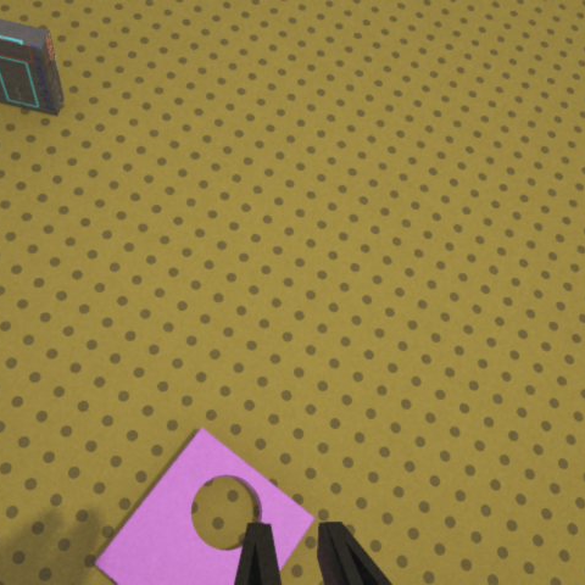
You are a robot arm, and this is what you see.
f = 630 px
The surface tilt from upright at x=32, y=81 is 0 degrees.
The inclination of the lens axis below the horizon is 65 degrees.
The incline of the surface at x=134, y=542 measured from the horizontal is 0 degrees.
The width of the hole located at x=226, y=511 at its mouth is 1.3 inches.
